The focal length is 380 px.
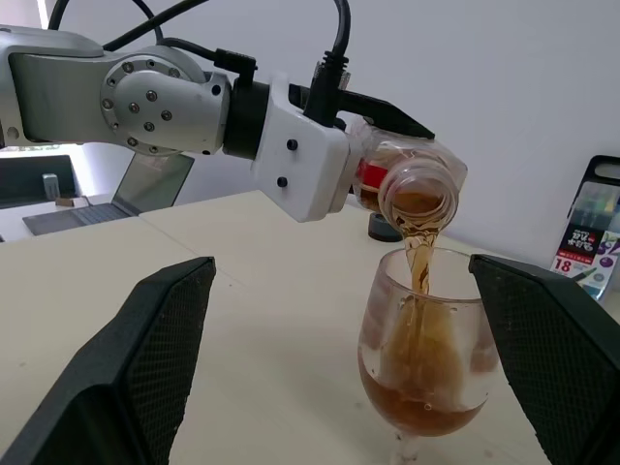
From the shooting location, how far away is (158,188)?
1010 mm

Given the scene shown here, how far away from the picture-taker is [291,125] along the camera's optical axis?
0.198 meters

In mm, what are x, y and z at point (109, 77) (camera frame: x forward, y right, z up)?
(206, -106, 85)

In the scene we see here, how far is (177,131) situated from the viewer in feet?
0.727

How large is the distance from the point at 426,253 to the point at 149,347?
0.177 m

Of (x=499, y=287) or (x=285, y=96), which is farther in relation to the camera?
(x=285, y=96)

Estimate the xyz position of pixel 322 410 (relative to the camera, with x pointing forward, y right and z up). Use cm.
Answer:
(31.1, 1.4, -14.5)

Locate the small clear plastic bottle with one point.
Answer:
[407, 178]

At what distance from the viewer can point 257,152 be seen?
0.238 meters

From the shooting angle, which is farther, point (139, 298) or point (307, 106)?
point (307, 106)

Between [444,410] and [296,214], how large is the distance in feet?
0.440

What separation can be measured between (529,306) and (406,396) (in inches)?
5.96

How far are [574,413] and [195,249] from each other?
0.569m

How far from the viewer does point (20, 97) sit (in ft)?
0.662

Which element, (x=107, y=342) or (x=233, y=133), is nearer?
(x=107, y=342)

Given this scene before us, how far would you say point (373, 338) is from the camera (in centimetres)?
21.7

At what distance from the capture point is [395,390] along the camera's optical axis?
21.1 centimetres

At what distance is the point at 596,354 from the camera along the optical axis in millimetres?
60
